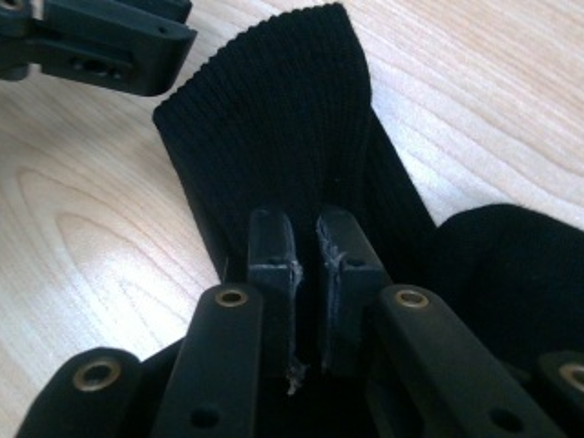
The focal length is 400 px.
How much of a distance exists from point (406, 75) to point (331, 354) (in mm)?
111

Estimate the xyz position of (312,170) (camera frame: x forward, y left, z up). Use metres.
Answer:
(0.099, -0.005, 0.012)

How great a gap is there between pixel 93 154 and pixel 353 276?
122 mm

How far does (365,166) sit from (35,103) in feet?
0.463

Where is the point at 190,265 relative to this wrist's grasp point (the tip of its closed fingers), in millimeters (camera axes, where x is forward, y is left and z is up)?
(24, 35, -10)

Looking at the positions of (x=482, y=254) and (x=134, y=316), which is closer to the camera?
(x=482, y=254)

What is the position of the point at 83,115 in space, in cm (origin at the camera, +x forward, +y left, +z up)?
(15.5, 8.6, 4.2)

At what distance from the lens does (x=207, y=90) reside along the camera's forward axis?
103 mm

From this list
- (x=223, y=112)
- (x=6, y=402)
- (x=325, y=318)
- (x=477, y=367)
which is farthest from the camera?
(x=6, y=402)

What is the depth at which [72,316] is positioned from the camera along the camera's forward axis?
13.5 cm

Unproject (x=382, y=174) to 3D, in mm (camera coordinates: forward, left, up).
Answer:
(115, -25, 13)

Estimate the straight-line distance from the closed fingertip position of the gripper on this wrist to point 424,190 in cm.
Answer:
5.4

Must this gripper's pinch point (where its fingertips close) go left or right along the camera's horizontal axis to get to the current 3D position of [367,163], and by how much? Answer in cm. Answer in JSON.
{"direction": "right", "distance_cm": 2.2}

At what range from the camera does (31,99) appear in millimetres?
160

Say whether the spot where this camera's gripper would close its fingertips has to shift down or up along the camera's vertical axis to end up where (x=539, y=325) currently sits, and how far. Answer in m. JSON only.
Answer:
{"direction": "down", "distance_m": 0.018}

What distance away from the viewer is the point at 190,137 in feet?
0.341

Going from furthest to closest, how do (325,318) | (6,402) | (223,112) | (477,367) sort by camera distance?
1. (6,402)
2. (223,112)
3. (325,318)
4. (477,367)

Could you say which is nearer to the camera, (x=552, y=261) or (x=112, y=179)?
(x=552, y=261)

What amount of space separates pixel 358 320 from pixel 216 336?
0.100ft

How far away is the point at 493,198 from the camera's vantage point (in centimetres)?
13.6

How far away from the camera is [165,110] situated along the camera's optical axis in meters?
0.106

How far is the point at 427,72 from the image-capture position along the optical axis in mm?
150

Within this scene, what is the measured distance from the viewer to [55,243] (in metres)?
0.143

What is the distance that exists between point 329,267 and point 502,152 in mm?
93

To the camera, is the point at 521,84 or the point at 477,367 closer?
the point at 477,367

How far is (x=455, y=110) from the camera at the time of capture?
0.476 ft

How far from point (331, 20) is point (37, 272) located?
0.434ft
